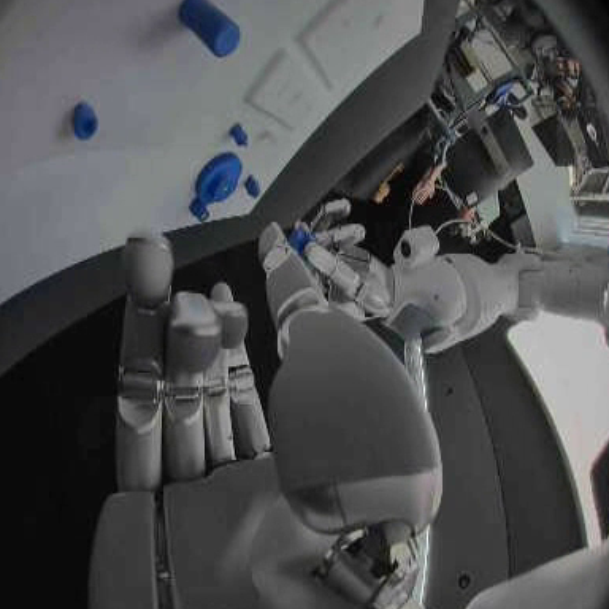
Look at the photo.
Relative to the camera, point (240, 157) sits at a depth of 229 millimetres.
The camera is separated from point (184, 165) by 170 millimetres.
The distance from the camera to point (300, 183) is 475 millimetres.
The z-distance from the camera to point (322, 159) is 437 millimetres.
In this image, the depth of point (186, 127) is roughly 136 millimetres.
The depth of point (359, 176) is 1391 millimetres.
